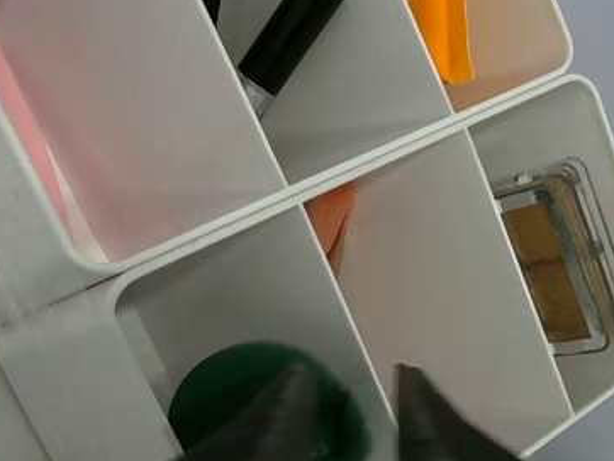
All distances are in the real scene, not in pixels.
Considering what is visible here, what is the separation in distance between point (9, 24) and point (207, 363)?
13.0 cm

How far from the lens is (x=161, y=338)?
0.729 ft

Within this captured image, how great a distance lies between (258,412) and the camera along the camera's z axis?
0.110 metres

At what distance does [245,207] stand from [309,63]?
67 millimetres

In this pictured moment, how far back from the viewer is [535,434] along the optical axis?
0.622 feet

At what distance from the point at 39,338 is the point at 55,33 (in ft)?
0.295

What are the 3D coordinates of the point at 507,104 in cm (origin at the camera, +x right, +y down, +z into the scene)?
(5.7, -3.6, 19.0)

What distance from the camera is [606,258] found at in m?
0.189

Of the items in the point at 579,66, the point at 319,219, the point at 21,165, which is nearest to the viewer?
the point at 21,165

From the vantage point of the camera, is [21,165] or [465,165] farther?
[465,165]

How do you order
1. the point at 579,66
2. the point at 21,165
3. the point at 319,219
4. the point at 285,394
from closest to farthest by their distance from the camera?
the point at 285,394
the point at 21,165
the point at 319,219
the point at 579,66

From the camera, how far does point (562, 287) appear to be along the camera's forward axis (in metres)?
0.183

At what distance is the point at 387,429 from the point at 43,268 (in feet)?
0.304

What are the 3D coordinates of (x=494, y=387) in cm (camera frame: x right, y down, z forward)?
(5.9, 4.9, 20.4)

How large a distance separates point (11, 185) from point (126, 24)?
5.5cm

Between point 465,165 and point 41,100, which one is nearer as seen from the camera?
point 465,165

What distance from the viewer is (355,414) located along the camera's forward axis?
0.144 meters

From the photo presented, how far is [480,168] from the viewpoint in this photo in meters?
0.185

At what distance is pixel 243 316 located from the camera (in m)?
0.191

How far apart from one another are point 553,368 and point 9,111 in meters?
0.181

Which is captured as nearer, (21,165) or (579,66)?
(21,165)

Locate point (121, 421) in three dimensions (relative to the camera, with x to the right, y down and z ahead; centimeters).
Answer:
(-4.4, 4.5, 15.7)

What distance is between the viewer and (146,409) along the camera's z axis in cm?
14.8
